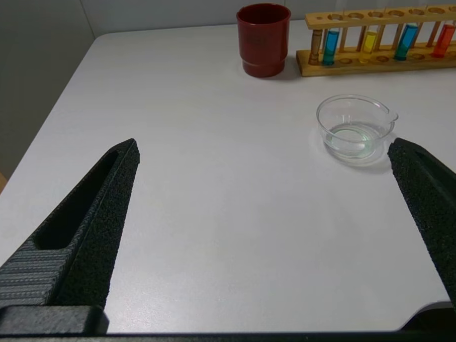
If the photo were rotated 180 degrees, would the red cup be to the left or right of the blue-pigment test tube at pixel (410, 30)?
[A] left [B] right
B
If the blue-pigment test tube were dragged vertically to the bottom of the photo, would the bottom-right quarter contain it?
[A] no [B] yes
B
